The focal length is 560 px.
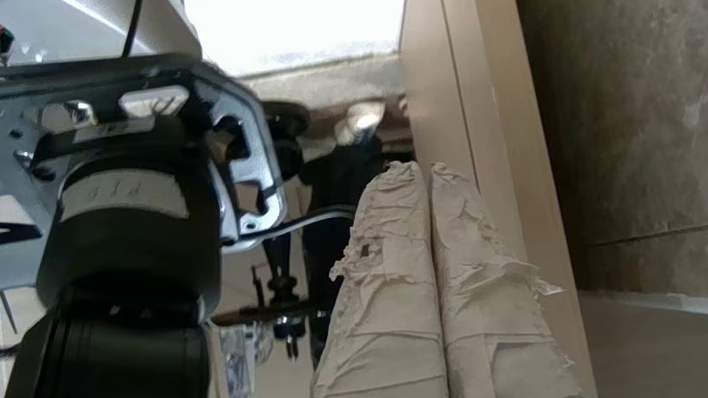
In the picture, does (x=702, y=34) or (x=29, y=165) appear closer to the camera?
(x=29, y=165)

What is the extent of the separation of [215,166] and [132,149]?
41mm

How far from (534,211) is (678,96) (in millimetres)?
175

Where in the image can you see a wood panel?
(462, 74)

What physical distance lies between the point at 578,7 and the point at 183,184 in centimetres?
53.0

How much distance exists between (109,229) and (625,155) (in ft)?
1.654

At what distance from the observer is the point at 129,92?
0.277 m

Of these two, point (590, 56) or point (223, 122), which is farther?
point (590, 56)

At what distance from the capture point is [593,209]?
66.6 centimetres

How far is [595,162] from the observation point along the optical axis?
64.2cm

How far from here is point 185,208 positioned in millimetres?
267

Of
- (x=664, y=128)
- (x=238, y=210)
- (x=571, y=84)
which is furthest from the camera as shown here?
(x=571, y=84)

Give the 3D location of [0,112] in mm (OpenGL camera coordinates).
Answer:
(-171, 42, -278)

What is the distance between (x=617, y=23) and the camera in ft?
1.793

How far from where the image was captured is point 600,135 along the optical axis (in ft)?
2.036

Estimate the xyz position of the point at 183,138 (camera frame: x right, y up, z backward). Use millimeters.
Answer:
(-85, 30, -287)

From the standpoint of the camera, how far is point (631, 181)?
562 millimetres

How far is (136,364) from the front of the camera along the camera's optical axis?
0.215m
